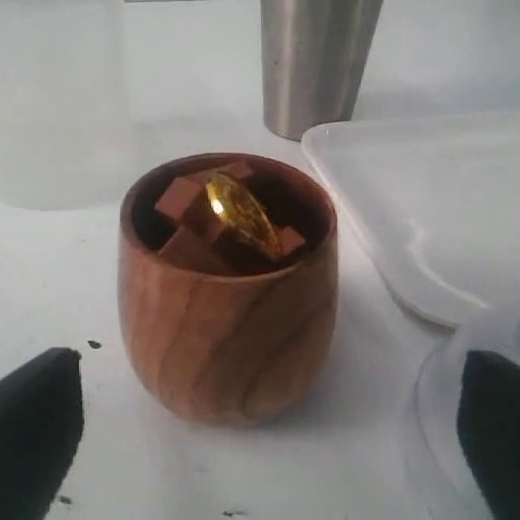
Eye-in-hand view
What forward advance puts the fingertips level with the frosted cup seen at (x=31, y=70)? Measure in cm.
15.3
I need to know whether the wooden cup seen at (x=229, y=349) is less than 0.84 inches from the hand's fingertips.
No
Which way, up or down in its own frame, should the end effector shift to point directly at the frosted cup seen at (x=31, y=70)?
up
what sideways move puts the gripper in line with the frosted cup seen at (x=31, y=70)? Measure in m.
left 0.106
